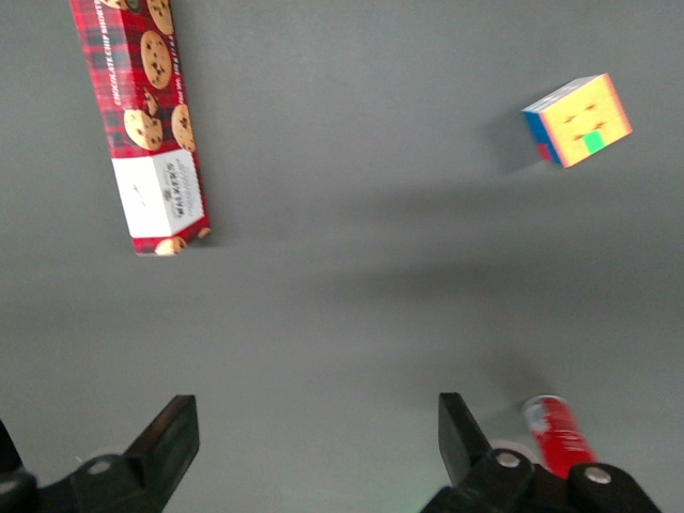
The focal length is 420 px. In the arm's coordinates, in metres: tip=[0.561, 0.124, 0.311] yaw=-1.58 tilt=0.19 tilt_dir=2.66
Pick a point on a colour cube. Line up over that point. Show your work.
Colour cube: at (577, 121)
Spot straight below the gripper: (356, 217)
Error right in the picture ≈ 0.193 m
Error up in the picture ≈ 0.099 m
Picture right, in the arm's axes = (cos(yaw), sin(yaw)) = (cos(-1.58), sin(-1.58)) = (-0.009, -1.000)
Picture up, in the arm's axes = (-sin(yaw), cos(yaw)) = (1.000, -0.009)
Move = error right · picture right + error up · picture up = 0.193 · (-0.009, -1.000) + 0.099 · (1.000, -0.009) = (0.097, -0.194) m
Target = tip + move = (0.561, 0.124) + (0.097, -0.194) = (0.658, -0.070) m
Distance to move = √(0.097² + (-0.194)²) = 0.217 m
Lined up already (within 0.02 m)? 0.217 ≥ 0.02, so no
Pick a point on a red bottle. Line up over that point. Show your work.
Red bottle: at (556, 433)
Spot straight below the gripper: (356, 217)
Error right in the picture ≈ 0.225 m
Error up in the picture ≈ -0.231 m
Picture right, in the arm's axes = (cos(yaw), sin(yaw)) = (cos(-1.58), sin(-1.58)) = (-0.009, -1.000)
Picture up, in the arm's axes = (-sin(yaw), cos(yaw)) = (1.000, -0.009)
Move = error right · picture right + error up · picture up = 0.225 · (-0.009, -1.000) + (-0.231) · (1.000, -0.009) = (-0.233, -0.223) m
Target = tip + move = (0.561, 0.124) + (-0.233, -0.223) = (0.328, -0.099) m
Distance to move = √((-0.233)² + (-0.223)²) = 0.323 m
Lined up already (within 0.02 m)? 0.323 ≥ 0.02, so no
